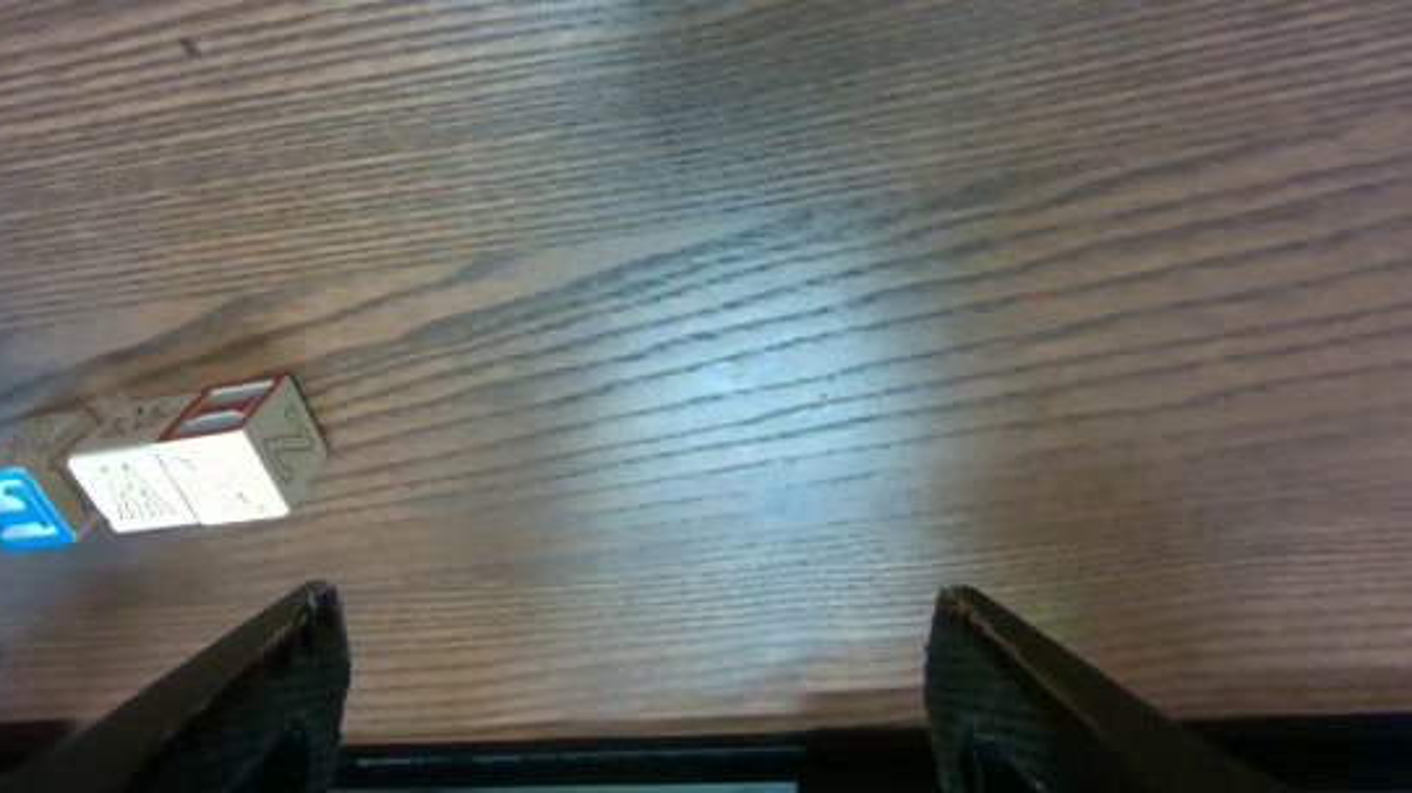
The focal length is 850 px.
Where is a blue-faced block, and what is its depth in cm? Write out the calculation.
Position in the image: (16, 491)
Edge pixels: (22, 421), (22, 549)
Size in pixels = 549 - 421 = 128 px
Actual size ~ 4.1 cm
Distance = focal length * actual size / size in pixels = 850 * 4.1 / 128 = 27.2 cm
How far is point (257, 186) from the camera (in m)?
0.224
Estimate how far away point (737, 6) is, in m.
0.188
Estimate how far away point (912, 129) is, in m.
0.196
